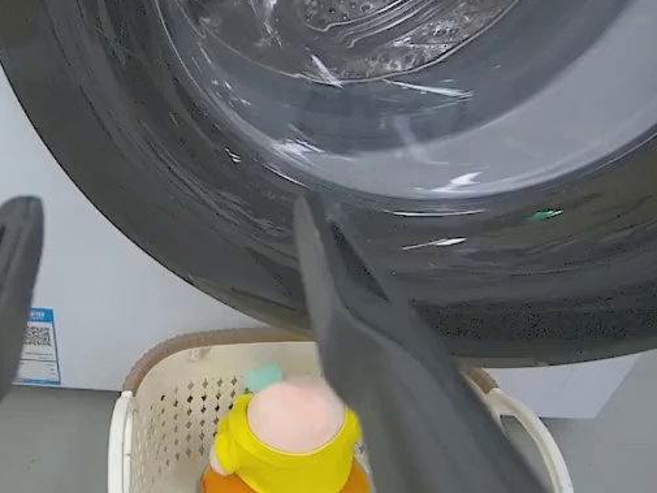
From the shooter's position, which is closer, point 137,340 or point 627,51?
point 627,51

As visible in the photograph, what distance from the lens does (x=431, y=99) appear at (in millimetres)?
476

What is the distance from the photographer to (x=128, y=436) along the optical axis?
0.452 m

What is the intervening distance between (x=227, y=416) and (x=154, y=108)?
27.2 centimetres

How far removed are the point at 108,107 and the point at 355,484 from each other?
36.8 centimetres

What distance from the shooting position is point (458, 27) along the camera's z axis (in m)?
0.460

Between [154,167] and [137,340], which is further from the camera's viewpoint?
[137,340]

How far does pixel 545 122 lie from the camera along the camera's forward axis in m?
0.467

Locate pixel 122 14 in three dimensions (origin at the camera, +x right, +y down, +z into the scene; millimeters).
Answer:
(-124, -142, 366)

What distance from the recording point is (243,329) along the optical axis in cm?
54.7

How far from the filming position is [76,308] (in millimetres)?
538

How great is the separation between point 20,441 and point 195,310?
23.3cm

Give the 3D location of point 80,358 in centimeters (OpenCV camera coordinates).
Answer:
(-23.2, 10.8, 58.3)

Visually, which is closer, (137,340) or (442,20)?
(442,20)

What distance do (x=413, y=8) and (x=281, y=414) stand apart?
312 millimetres

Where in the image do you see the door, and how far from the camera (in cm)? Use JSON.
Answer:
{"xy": [57, 63], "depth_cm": 35.7}

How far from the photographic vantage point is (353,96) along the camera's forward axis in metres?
0.474

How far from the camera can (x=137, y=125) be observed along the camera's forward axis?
0.396m
